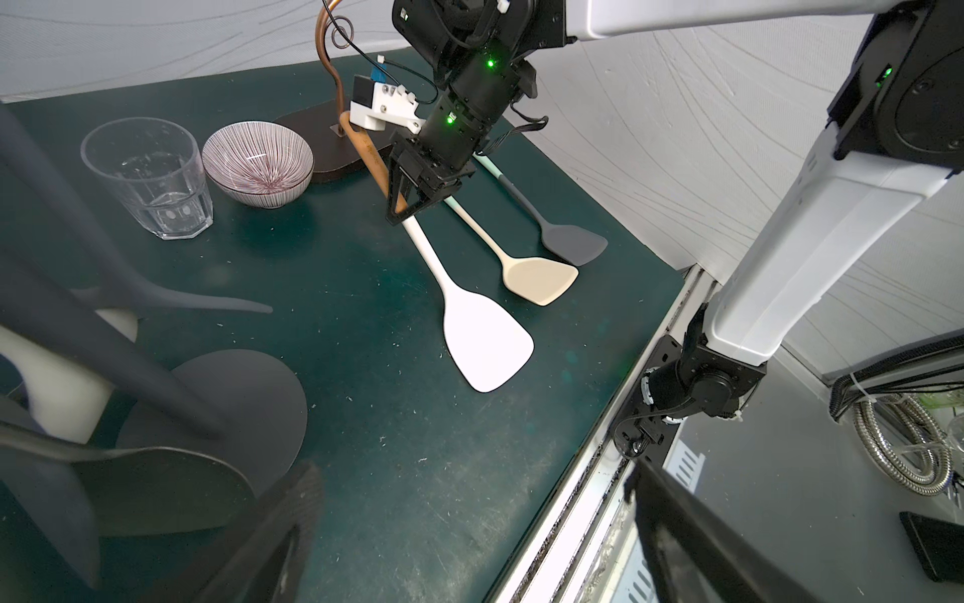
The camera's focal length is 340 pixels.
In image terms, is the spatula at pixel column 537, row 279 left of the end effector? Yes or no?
No.
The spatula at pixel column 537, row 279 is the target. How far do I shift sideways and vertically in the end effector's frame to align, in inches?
3.3 to the right / 4.2 down
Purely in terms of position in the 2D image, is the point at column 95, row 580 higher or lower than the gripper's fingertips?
Lower.
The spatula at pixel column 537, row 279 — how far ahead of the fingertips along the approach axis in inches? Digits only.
14.0
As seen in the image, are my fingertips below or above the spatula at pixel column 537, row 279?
Below.
